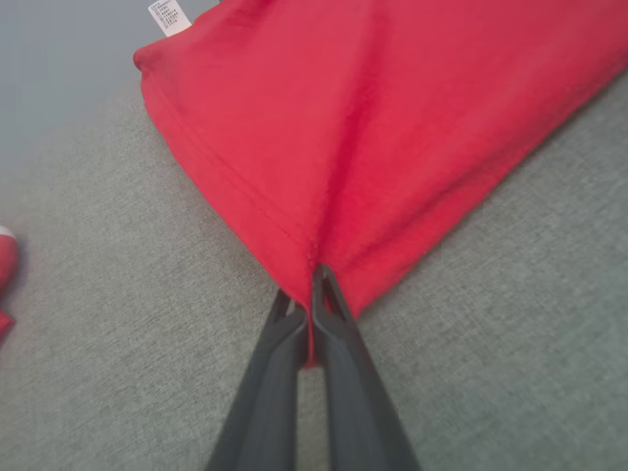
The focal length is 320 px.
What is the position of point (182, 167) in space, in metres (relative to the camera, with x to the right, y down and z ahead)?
(-0.069, -0.036, 0.171)

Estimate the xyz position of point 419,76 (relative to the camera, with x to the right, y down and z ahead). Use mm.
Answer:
(52, -79, 159)

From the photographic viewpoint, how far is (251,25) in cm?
21.5

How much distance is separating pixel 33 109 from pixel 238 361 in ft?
1.798

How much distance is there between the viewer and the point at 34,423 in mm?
135

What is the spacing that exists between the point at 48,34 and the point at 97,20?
6.9 centimetres

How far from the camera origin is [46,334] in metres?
0.155

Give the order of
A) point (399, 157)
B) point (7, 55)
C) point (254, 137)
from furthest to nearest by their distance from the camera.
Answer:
point (7, 55) > point (254, 137) > point (399, 157)

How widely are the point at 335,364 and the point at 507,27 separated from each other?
184mm

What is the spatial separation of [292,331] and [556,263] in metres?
0.101

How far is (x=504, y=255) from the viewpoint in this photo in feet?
0.397

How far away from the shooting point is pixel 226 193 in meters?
0.151

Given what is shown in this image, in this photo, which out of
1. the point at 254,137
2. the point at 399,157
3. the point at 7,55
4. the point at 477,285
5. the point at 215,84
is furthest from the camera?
the point at 7,55

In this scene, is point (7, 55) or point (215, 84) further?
point (7, 55)

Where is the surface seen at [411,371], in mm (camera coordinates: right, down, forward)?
(33, 46, 112)

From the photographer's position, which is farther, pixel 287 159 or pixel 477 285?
pixel 287 159

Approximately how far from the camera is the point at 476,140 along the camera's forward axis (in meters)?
0.131

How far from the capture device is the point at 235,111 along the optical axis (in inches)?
7.19

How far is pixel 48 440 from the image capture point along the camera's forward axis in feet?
0.425

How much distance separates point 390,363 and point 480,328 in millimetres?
33

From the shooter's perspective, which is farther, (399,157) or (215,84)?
(215,84)

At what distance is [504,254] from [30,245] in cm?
25.5

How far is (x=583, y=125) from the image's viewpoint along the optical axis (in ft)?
0.444
